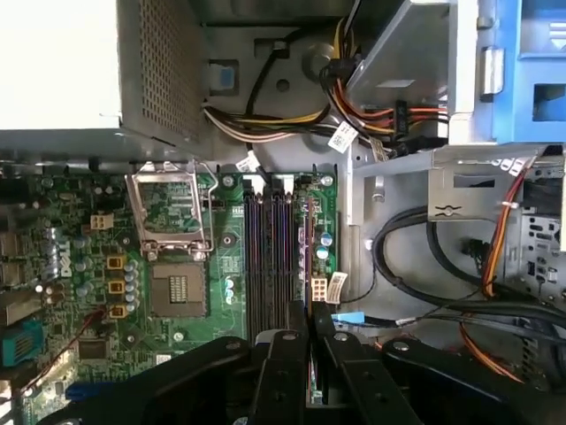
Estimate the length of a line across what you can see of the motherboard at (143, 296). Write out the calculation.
Physical size ≈ 22.0 cm
Opposite edges: (10, 300), (325, 291)
Size in pixels = √((325 - 10)² + (300 - 291)²) = 315 px
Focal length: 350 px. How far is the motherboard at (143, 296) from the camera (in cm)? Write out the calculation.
Distance from the camera = focal length × physical size / size in pixels = 350 × 22.0 / 315 = 24.4 cm
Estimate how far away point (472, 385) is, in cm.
8.8
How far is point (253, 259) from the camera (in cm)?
25.4
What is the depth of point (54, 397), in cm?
26.6
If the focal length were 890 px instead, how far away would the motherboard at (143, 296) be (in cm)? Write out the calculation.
Distance from the camera = focal length × physical size / size in pixels = 890 × 22.0 / 315 = 62.2 cm
